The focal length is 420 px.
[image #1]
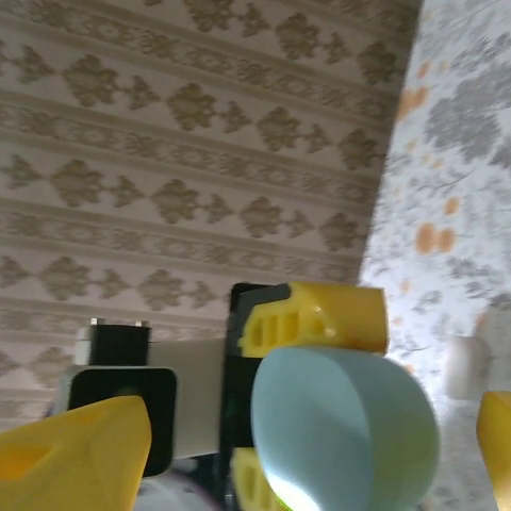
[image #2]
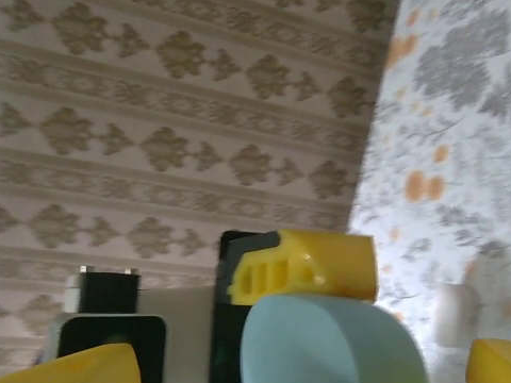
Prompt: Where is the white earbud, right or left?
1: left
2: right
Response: 2

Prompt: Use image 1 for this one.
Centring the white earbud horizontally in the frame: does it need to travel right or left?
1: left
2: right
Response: 1

